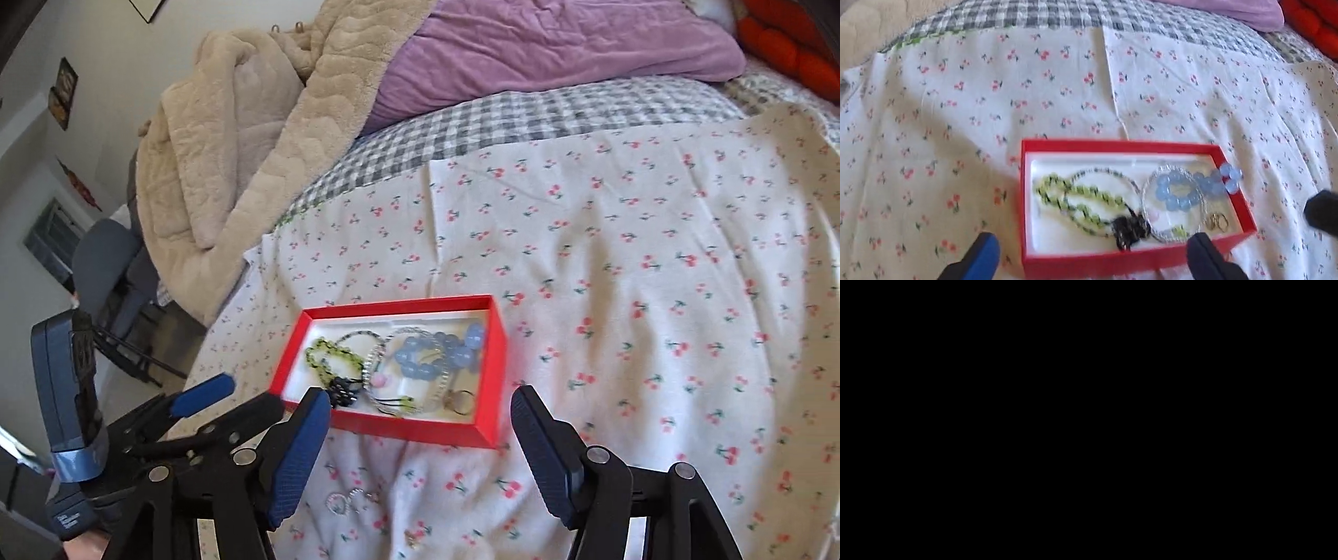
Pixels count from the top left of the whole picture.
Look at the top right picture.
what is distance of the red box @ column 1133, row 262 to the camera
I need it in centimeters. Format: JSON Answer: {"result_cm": 17.6}
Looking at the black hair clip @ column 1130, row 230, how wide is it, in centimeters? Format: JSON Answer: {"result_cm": 2.4}
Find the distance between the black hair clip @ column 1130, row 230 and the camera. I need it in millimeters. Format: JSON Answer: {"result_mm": 169}
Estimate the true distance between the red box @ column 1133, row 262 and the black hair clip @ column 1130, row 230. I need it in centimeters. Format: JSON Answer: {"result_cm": 2.6}
